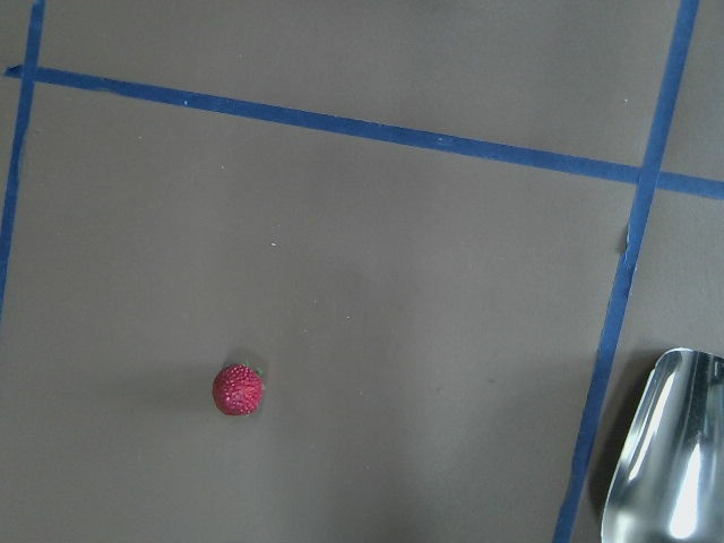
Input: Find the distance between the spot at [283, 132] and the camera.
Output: About 32.8 centimetres.
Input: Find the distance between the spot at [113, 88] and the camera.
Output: About 34.0 centimetres.
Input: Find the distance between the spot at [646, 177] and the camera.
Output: About 30.3 centimetres.
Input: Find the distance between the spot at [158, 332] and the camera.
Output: About 34.7 centimetres.
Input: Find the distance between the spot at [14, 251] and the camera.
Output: About 35.7 centimetres.
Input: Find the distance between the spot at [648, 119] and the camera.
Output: About 30.1 centimetres.
